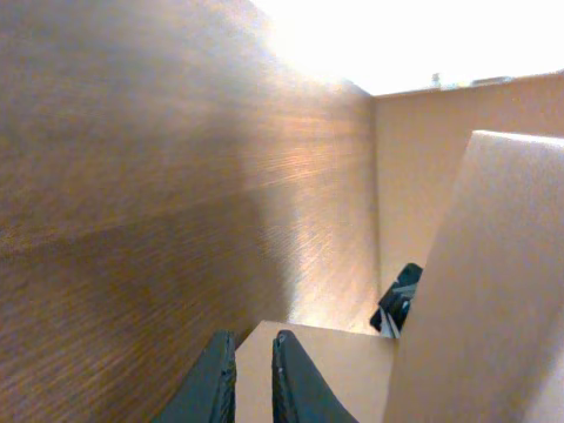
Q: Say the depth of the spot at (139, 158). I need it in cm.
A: around 18 centimetres
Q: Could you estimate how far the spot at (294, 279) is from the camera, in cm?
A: around 37 centimetres
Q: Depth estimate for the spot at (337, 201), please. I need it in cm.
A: around 55 centimetres
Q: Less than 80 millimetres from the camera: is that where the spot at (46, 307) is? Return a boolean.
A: false
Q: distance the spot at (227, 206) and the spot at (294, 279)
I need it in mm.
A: around 145 millimetres
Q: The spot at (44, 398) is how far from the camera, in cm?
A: around 13 centimetres
